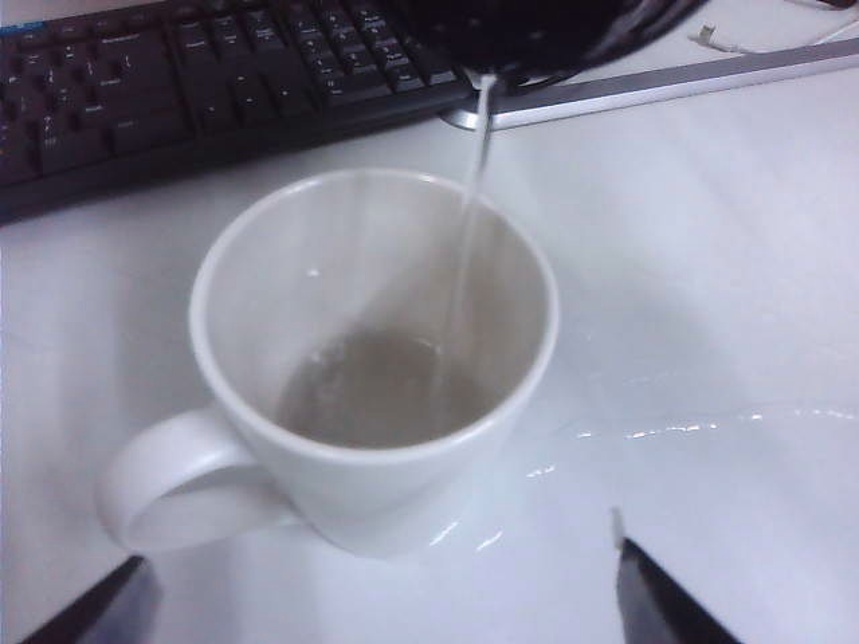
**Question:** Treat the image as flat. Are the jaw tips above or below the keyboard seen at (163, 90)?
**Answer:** below

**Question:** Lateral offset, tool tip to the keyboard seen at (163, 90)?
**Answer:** left by 13.9 centimetres

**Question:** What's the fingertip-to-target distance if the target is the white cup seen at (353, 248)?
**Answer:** ~10.5 centimetres

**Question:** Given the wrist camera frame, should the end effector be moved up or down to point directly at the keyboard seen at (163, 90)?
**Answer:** up

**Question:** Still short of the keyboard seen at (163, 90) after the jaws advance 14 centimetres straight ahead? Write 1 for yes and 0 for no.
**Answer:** 1

